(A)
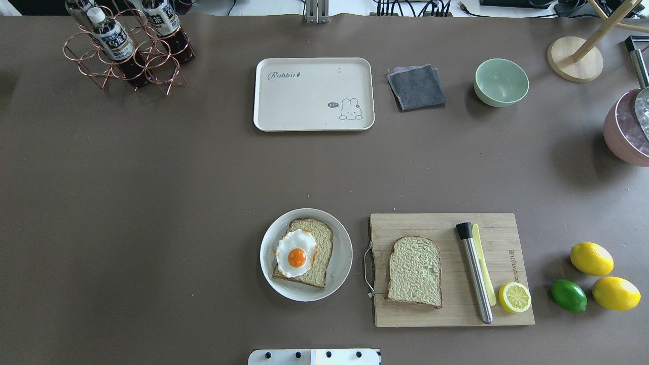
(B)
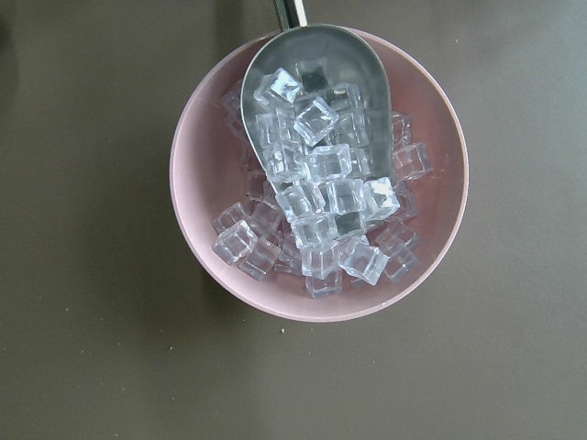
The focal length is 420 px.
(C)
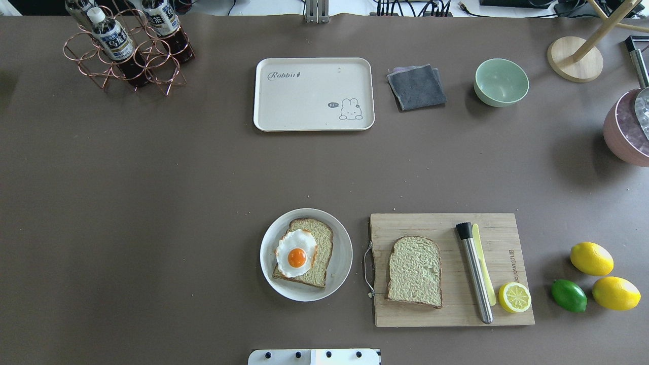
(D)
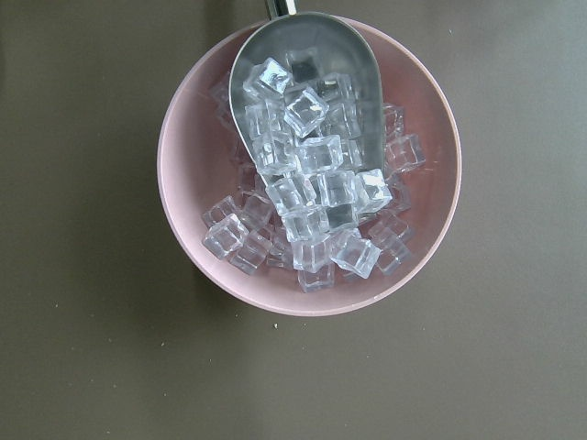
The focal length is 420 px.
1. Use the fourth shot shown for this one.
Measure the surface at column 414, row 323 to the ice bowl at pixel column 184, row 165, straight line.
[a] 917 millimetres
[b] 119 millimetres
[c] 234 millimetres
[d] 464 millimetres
c
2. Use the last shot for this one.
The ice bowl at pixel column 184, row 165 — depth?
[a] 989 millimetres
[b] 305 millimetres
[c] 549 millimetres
b
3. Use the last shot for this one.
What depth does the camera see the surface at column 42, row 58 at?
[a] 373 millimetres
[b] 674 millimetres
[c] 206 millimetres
a
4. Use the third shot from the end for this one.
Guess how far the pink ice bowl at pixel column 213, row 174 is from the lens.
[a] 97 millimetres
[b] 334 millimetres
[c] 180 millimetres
b
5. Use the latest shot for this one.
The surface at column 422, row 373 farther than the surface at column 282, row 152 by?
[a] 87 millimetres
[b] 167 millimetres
a
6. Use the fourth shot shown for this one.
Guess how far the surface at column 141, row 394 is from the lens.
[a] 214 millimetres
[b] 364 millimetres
b
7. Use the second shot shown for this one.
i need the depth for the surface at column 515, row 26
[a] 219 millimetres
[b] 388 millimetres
b
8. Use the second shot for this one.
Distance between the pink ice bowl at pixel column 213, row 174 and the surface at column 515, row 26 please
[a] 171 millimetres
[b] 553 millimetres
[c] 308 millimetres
c
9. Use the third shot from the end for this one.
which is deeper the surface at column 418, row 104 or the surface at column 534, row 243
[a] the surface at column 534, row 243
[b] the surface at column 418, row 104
a
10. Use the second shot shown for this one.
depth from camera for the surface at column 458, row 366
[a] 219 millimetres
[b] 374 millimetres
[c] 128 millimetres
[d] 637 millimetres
b
